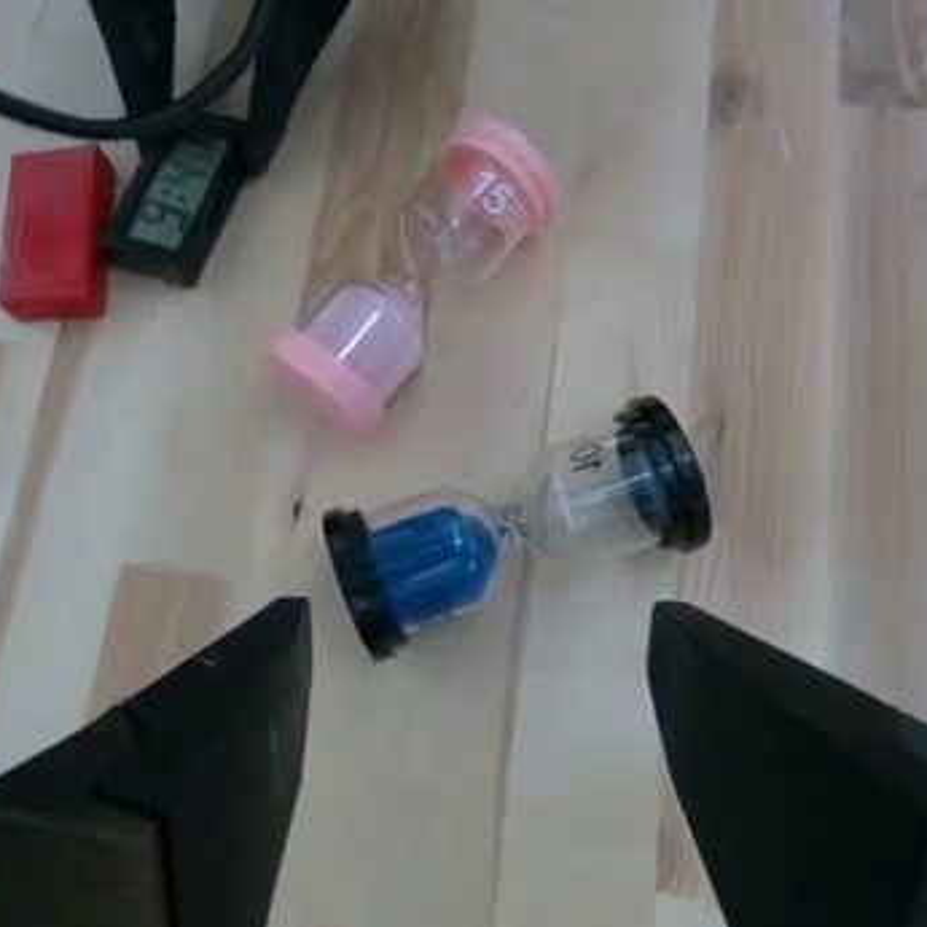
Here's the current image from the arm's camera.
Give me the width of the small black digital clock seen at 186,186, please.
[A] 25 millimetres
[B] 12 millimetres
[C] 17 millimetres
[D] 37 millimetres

D

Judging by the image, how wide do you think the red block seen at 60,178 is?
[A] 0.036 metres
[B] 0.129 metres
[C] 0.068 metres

A

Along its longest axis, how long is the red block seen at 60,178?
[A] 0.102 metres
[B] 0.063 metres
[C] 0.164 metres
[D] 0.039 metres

B

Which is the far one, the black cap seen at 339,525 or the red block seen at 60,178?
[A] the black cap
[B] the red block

B

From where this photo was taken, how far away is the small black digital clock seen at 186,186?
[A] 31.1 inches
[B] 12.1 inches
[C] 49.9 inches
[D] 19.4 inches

B

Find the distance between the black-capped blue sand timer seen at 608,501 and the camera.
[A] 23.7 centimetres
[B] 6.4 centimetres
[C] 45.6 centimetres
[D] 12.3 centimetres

A

